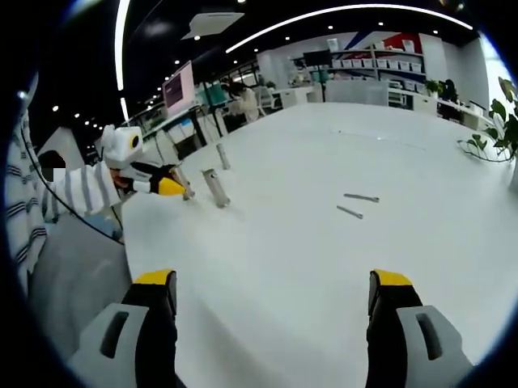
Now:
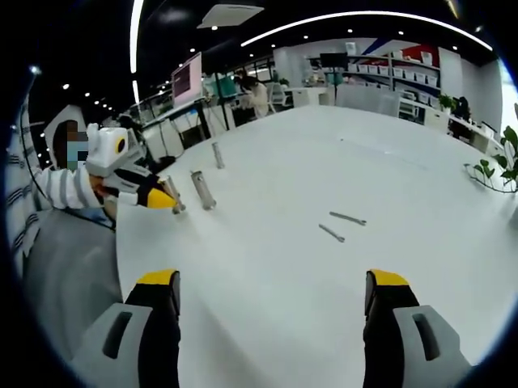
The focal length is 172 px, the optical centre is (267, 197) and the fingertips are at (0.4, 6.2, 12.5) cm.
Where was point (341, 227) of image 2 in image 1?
[358, 206]
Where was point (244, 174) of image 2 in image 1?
[251, 171]
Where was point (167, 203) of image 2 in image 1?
[177, 190]
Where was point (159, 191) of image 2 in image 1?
[169, 179]
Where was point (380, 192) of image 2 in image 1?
[385, 173]
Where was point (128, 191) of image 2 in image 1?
[141, 181]
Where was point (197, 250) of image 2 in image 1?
[213, 247]
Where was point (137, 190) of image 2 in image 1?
[150, 179]
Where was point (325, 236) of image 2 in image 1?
[344, 216]
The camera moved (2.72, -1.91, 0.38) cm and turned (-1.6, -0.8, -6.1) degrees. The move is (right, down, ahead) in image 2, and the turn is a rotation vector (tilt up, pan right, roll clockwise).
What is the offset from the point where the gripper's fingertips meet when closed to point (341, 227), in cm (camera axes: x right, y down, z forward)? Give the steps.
Same point in image 1: (358, 206)
Lens distortion: too large to triangulate
Depth ~ 20.2 cm
Right of the camera ~ 9.4 cm
Down from the camera ~ 3.8 cm
Offset = (right, down, depth) - fingertips = (9.4, 3.8, 20.2) - (0.4, 6.2, 12.5) = (9.0, -2.4, 7.7) cm
Between the fingers? no
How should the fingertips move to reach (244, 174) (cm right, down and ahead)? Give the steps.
Same point in image 1: (251, 171)
Lens distortion: too large to triangulate
Depth ~ 35.3 cm
Right of the camera = (x - centre x) * depth / focal length = (244 - 267) * 35.3 / 172 = -4.7 cm
Down from the camera = (y - centre y) * depth / focal length = (174 - 197) * 35.3 / 172 = -4.7 cm
Offset = (right, down, depth) - fingertips = (-4.7, -4.7, 35.3) - (0.4, 6.2, 12.5) = (-5.1, -10.9, 22.8) cm
Between the fingers? no
